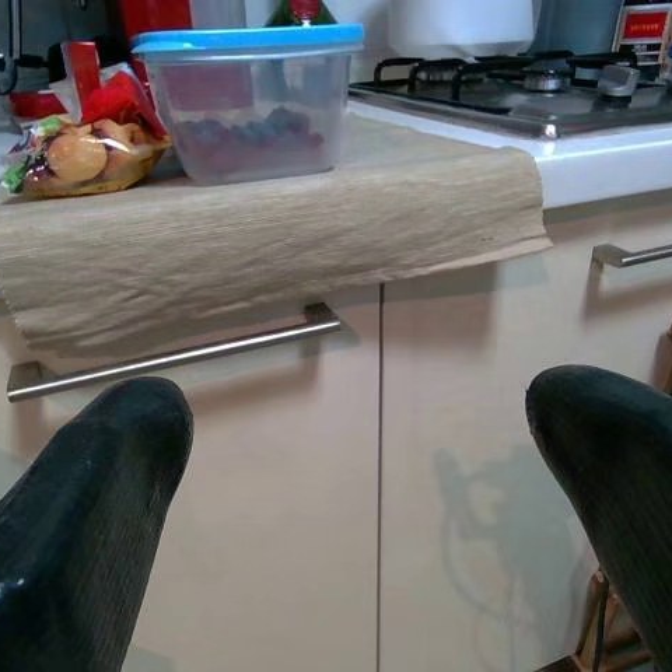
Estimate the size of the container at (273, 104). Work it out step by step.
Real size ≈ 11.0 cm
Opposite edges: (158, 109), (344, 101)
Size in the image = √((344 − 158)² + (109 − 101)²) = 186 px
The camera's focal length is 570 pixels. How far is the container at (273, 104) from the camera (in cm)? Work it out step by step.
Distance from the camera = focal length × real size ÷ size in the image = 570 × 11.0 ÷ 186 = 33.7 cm
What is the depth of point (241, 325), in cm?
36.5
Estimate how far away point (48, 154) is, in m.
0.33
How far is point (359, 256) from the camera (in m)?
0.36
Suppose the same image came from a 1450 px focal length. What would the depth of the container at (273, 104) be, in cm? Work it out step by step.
Distance from the camera = focal length × real size ÷ size in the image = 1450 × 11.0 ÷ 186 = 85.8 cm
